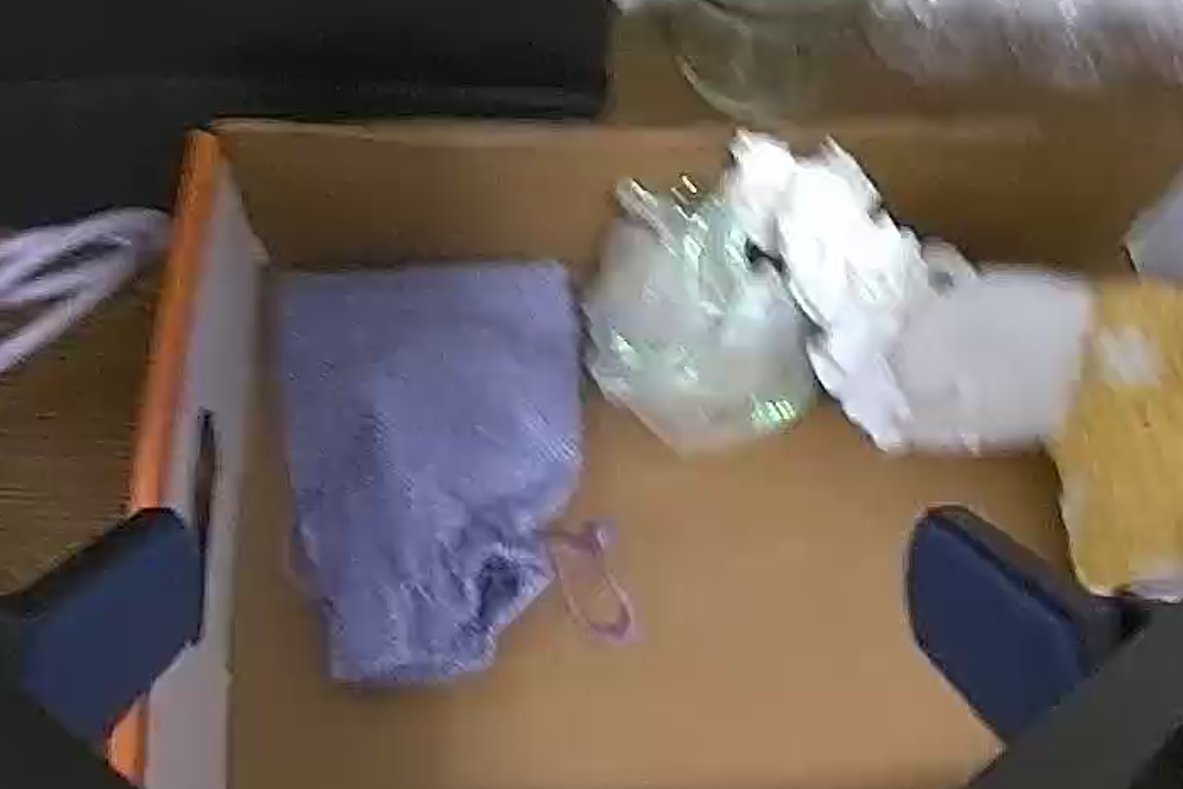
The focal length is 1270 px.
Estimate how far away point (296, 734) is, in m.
0.328
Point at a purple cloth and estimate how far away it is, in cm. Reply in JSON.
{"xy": [426, 382], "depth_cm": 37.9}
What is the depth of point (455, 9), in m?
0.362
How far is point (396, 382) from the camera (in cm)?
37.7
